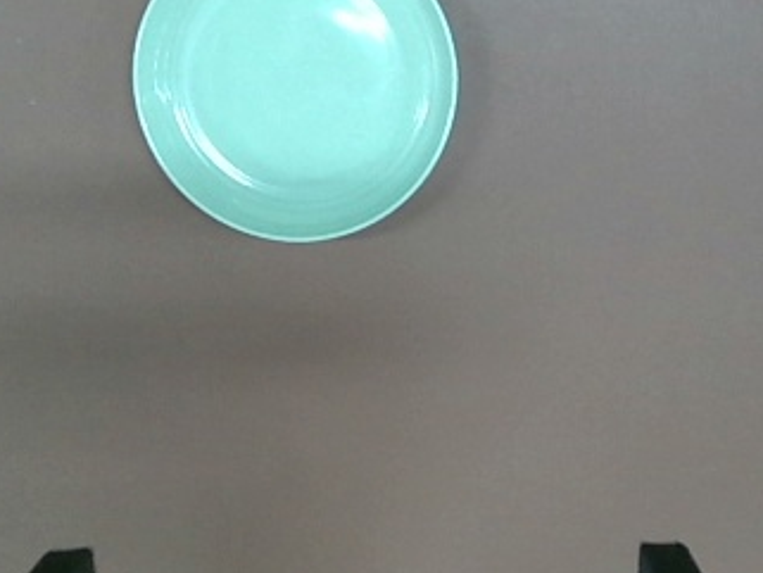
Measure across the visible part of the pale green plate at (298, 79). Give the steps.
True span ≈ 19.9 cm
Opposite edges: (131, 78), (457, 78)
Apparent span = 457 − 131 = 326 px
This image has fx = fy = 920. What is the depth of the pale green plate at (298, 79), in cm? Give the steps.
Distance from the camera = focal length × true span / apparent span = 920 × 19.9 / 326 = 56.2 cm
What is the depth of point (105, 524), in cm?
64.4
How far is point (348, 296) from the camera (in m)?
0.61
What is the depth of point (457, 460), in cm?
63.3
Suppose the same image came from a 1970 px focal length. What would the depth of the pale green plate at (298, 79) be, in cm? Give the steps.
Distance from the camera = focal length × true span / apparent span = 1970 × 19.9 / 326 = 120.3 cm
